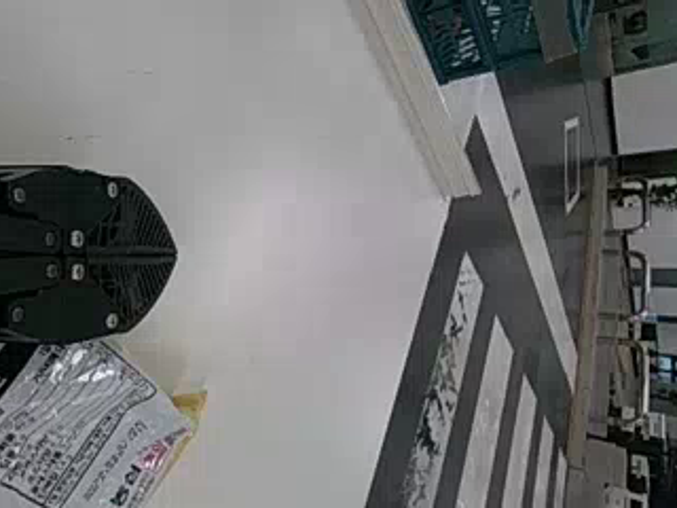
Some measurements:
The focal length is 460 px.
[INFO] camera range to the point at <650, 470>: 7.62m
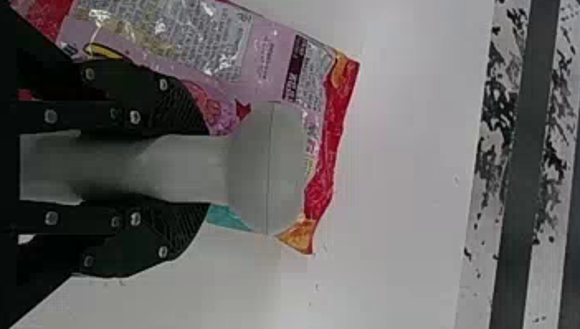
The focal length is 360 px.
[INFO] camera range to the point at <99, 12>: 0.22m
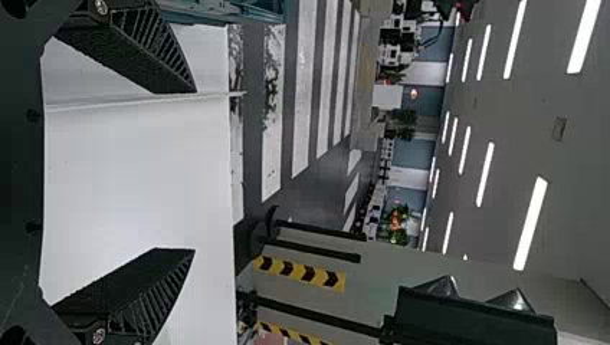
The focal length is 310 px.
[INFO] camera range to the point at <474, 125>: 7.41m
